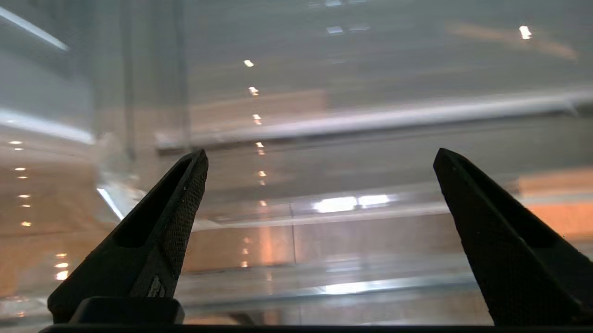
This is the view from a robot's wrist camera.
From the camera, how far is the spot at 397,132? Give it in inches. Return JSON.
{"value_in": 12.0}
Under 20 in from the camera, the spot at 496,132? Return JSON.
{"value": true}
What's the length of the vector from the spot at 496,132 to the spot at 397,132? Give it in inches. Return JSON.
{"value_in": 3.7}
